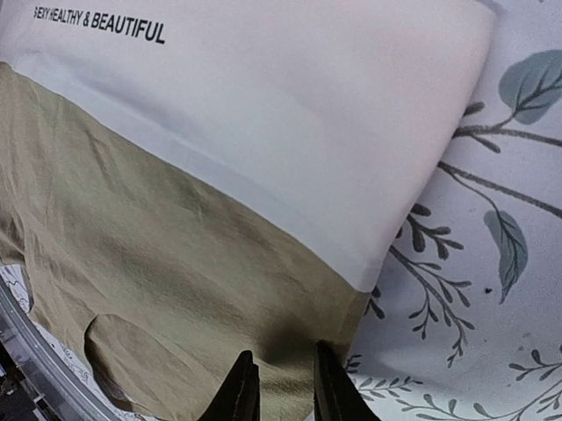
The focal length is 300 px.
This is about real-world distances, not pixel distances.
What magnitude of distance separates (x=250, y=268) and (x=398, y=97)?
6.5cm

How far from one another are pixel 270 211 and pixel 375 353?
0.187 feet

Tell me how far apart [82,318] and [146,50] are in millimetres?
176

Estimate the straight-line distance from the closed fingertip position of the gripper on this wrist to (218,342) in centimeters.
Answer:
3.1

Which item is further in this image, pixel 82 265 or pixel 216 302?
pixel 82 265

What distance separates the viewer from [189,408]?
0.467 feet

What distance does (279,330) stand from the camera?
95 mm

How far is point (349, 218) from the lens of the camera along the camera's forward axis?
0.251 feet

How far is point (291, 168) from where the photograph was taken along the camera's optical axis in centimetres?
7.9

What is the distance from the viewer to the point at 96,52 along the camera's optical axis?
0.094m

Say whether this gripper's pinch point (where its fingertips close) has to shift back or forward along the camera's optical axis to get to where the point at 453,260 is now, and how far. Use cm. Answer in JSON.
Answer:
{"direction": "back", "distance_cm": 2.4}

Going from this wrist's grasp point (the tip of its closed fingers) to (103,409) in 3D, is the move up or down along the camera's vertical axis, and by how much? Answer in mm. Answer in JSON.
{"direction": "down", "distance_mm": 173}

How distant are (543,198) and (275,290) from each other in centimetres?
8.2

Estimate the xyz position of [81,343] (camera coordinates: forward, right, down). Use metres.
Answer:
(0.180, -0.156, 0.105)

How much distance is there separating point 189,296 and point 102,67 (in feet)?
0.318

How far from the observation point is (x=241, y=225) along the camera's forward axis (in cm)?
9.0

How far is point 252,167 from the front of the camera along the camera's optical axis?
0.272 ft

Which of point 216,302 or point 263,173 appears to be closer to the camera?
point 263,173

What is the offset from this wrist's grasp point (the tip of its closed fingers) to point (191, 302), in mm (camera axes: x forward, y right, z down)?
(14, -36, -16)

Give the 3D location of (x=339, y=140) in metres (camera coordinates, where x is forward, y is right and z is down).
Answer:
(0.072, 0.014, -0.017)

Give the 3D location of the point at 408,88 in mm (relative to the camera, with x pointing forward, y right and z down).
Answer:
(62, 29, -28)

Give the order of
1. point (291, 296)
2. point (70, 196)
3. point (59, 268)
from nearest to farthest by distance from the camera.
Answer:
point (291, 296)
point (70, 196)
point (59, 268)

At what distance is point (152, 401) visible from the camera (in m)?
0.161

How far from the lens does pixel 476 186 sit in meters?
0.062

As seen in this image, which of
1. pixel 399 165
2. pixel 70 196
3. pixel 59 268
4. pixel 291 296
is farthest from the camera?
pixel 59 268

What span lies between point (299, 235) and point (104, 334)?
0.155 m

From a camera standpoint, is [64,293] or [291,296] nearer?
[291,296]
